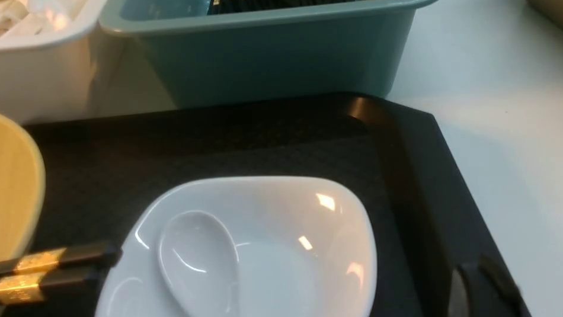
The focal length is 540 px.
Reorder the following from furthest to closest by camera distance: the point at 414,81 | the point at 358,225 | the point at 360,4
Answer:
the point at 414,81 → the point at 360,4 → the point at 358,225

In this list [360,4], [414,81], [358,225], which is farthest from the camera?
[414,81]

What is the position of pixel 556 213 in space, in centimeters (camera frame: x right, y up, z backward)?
(16.2, -3.2, -30.7)

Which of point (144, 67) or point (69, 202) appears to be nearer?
point (69, 202)

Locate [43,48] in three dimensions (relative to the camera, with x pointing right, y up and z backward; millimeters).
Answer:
(-149, 69, -355)

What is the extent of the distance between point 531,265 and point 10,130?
0.909 feet

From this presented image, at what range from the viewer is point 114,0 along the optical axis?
385 mm

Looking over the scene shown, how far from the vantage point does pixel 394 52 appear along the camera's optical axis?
15.01 inches

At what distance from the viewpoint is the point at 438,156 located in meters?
0.305

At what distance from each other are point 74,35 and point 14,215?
0.138m

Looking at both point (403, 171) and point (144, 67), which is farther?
point (144, 67)

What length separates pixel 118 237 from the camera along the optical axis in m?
0.322

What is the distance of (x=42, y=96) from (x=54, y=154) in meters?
0.042

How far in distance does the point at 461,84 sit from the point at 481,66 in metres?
0.034

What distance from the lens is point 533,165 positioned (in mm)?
341

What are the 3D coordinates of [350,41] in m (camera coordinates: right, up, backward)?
(0.047, 0.080, -0.366)

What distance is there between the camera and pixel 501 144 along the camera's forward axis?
1.186 ft

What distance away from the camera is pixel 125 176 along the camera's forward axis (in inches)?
14.40

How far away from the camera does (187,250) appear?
0.281 meters

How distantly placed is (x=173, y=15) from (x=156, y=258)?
0.924 ft

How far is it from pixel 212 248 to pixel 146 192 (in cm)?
8.6

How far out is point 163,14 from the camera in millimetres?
463

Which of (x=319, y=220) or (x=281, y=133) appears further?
(x=281, y=133)
